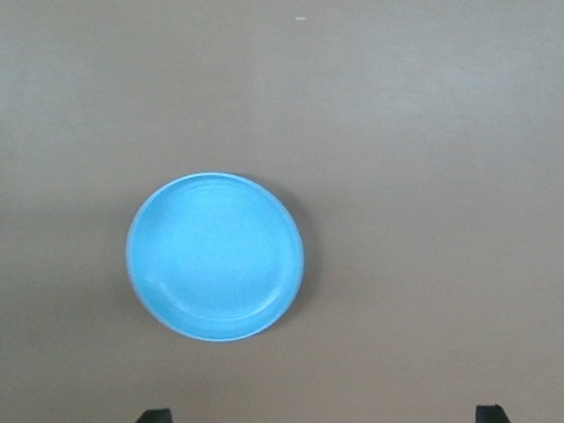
Prompt: Find the depth of the blue plate @ (215, 245). Report lengths in m.
Response: Approximately 0.595 m.

Prompt: Hey, how wide's the blue plate @ (215, 245)? Report lengths in m.
Response: Approximately 0.199 m.

